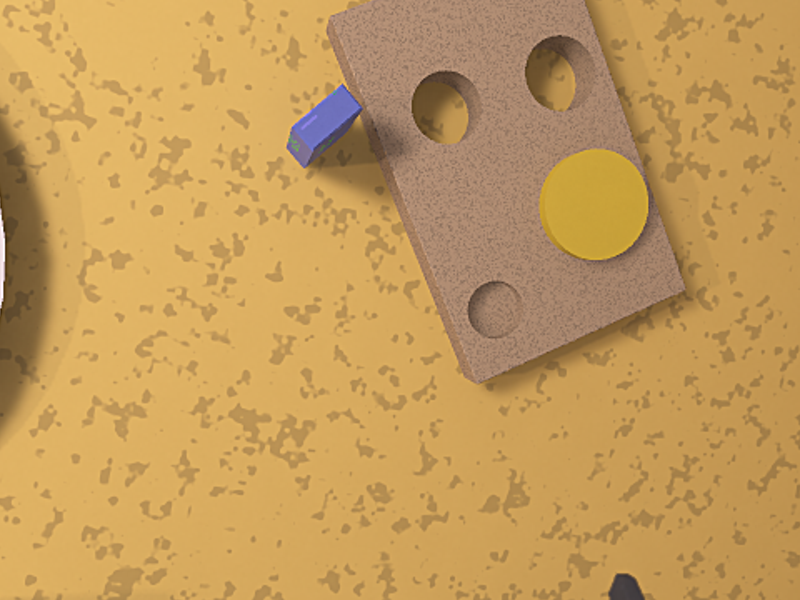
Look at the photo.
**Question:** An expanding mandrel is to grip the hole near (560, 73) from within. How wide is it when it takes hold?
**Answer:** around 1.3 inches

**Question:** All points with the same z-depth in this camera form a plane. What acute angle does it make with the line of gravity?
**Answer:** around 79 degrees

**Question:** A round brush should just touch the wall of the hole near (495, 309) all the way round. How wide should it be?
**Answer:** around 1.0 inches

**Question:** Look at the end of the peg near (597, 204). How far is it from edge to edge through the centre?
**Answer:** around 1.9 inches

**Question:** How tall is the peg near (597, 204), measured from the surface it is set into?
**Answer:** around 0.3 inches

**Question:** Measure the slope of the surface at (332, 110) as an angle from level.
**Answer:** around 0 degrees

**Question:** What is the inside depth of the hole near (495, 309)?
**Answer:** around 0.3 inches

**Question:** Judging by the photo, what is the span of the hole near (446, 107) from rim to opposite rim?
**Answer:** around 1.2 inches

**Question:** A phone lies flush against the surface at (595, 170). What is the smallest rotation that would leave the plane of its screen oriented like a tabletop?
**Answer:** around 0 degrees

